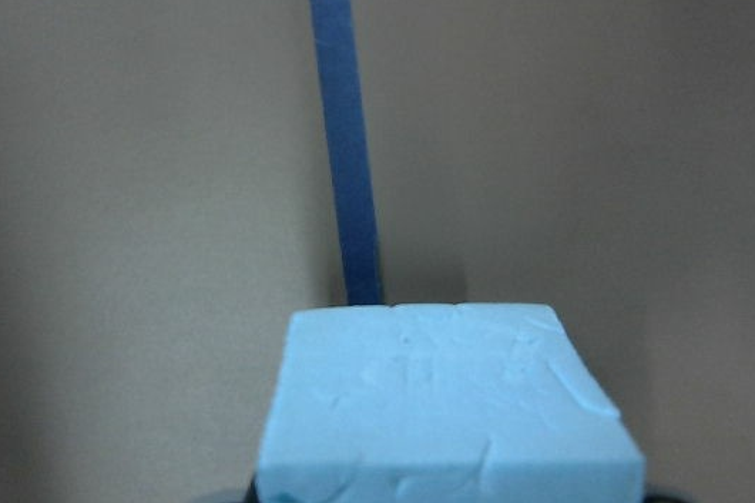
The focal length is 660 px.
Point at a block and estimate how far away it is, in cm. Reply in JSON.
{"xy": [432, 426], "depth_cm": 11.0}
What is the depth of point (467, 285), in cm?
17.3
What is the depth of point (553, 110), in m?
0.17
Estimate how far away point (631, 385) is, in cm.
17.6
